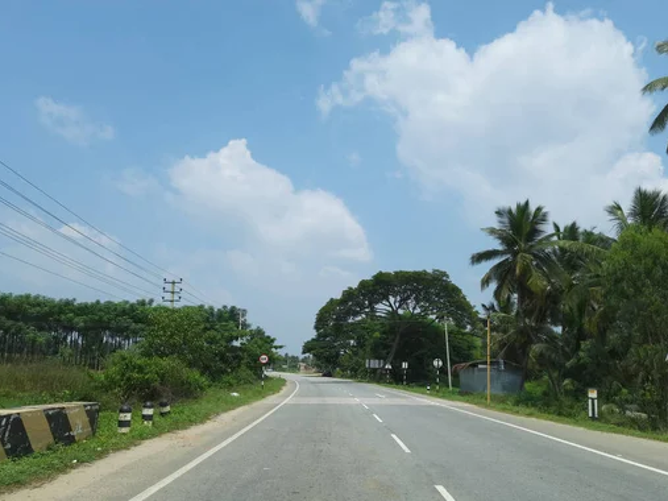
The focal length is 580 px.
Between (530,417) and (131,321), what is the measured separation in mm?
64169

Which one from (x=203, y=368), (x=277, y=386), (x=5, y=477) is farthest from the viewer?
(x=277, y=386)

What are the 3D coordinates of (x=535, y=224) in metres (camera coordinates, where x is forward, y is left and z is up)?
(37.81, -13.14, 1.67)

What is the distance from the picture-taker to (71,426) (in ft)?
38.3

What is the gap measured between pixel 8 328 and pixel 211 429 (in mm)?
71244

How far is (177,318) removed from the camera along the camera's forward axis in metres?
32.6

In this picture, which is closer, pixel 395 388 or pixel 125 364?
pixel 125 364

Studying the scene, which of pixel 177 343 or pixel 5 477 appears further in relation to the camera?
pixel 177 343

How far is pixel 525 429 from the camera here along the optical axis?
17.5 meters

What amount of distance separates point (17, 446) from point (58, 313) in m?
74.0

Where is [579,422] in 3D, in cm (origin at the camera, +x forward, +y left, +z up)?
(2065, -874, -613)

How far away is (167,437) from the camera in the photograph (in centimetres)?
1405

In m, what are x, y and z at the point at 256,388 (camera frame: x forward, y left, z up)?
(44.37, 5.89, -10.45)

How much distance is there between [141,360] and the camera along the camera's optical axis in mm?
24356

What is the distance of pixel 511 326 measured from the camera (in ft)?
139

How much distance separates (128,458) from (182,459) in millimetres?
982

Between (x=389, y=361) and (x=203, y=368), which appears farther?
(x=389, y=361)

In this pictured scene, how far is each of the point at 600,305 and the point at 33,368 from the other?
28.4 metres

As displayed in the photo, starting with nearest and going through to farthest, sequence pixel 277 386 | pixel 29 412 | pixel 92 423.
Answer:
pixel 29 412 < pixel 92 423 < pixel 277 386

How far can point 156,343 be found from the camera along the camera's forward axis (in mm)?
31740

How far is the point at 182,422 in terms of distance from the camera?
16942 millimetres

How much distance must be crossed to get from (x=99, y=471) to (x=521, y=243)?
32496 mm

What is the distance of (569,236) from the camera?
137 ft
